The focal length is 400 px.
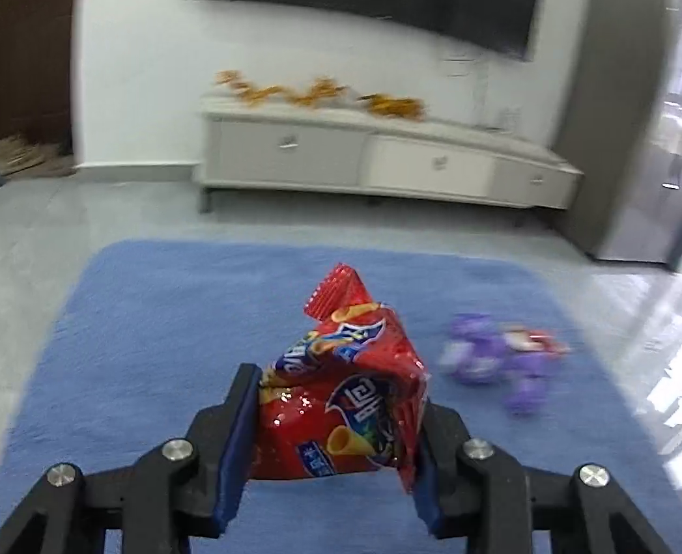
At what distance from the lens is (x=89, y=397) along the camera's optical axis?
0.265 meters

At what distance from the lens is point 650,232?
1.736 meters

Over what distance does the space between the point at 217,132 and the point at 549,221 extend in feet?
5.902

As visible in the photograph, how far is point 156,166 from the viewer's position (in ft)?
5.170

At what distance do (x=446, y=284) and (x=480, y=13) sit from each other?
158.7 cm

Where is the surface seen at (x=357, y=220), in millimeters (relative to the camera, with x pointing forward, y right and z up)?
(1621, 67, 230)

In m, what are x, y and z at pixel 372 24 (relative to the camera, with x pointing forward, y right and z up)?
(1.431, 0.138, 1.053)

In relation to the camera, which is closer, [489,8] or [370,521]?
[370,521]

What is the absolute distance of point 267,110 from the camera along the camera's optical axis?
1345mm

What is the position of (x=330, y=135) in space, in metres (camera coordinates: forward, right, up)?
(1.410, -0.036, 0.522)

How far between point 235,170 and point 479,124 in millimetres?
1223

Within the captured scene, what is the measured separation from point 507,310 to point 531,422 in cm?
16.4

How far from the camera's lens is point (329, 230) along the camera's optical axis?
151.5 cm

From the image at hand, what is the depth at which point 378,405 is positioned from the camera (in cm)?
9.8

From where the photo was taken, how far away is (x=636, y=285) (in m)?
1.672

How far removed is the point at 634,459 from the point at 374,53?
1675mm

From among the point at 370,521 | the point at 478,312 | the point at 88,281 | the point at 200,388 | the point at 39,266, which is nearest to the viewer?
the point at 370,521

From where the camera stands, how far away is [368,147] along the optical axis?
1.479 metres

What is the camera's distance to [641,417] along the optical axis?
947 millimetres

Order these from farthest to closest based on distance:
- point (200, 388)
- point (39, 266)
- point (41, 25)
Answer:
point (41, 25), point (39, 266), point (200, 388)

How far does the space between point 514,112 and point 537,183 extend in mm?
397

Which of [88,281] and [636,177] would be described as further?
[636,177]
